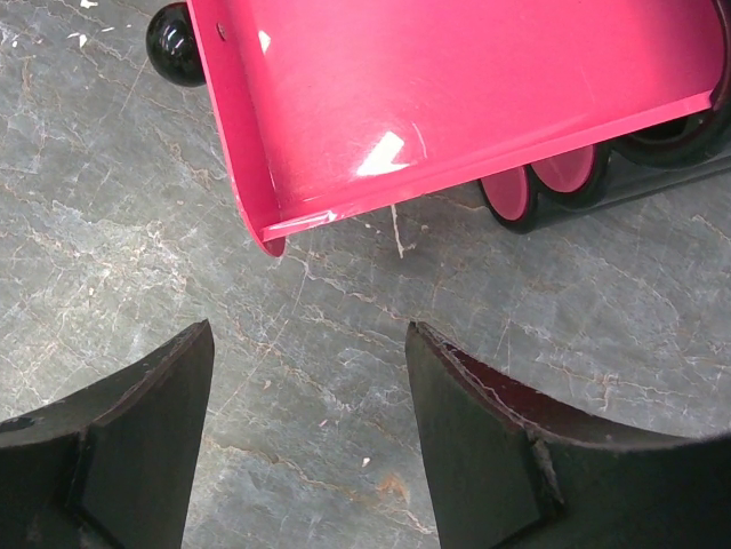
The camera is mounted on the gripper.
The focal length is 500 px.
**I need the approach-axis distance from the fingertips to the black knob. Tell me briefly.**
Still 10.5cm.

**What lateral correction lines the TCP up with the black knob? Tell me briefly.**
About 5.3cm left.

